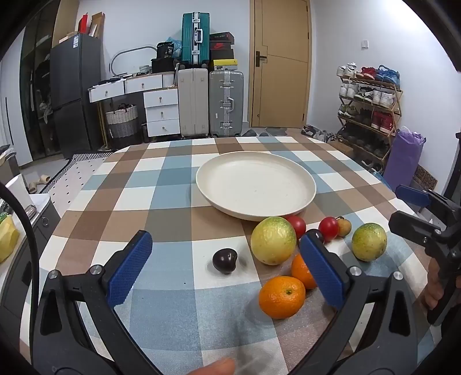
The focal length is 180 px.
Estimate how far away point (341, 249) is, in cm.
18.1
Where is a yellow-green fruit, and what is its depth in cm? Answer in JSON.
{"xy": [273, 241], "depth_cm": 15.4}
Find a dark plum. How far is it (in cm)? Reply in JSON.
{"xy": [225, 260], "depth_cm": 15.9}
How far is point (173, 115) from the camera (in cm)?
164.1
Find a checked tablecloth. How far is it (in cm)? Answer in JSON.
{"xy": [161, 202], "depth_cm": 26.6}
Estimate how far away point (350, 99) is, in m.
1.256
